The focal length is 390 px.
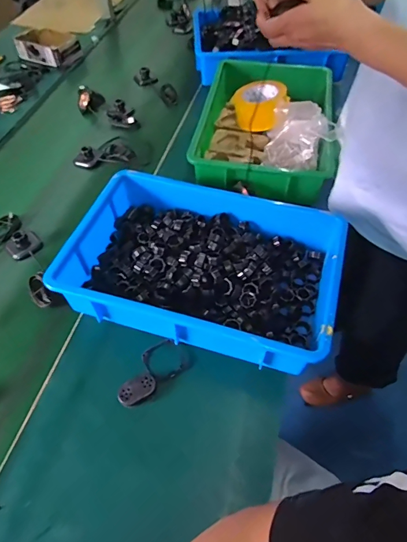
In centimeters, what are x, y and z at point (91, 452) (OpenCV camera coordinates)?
(-14.7, 23.8, 51.0)

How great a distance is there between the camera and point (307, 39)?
46.1cm

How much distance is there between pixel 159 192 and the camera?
2.386 feet

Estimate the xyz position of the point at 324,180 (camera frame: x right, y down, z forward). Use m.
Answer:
(0.225, -0.169, 0.725)

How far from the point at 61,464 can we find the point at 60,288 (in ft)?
0.770

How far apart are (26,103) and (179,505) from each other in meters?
1.033

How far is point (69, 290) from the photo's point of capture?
0.562 m

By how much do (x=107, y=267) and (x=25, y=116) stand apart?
2.033 ft

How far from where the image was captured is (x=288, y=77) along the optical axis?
0.982 metres

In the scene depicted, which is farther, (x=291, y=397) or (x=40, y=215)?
(x=291, y=397)

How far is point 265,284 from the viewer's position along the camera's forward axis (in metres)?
0.624

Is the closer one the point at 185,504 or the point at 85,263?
the point at 185,504

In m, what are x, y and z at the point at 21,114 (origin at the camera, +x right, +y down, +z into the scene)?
(-0.476, -0.410, 1.019)

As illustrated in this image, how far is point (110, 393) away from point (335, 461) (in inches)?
36.50

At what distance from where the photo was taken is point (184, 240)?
653 mm

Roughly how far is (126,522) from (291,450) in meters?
0.297

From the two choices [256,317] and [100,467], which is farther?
[256,317]

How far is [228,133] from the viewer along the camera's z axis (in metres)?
0.877

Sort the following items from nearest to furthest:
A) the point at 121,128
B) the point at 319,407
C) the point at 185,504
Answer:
1. the point at 185,504
2. the point at 121,128
3. the point at 319,407

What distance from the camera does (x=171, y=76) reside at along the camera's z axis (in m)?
1.130

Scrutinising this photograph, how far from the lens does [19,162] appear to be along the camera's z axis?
911 mm

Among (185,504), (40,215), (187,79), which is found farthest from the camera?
(187,79)

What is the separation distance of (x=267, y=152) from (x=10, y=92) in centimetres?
75.0
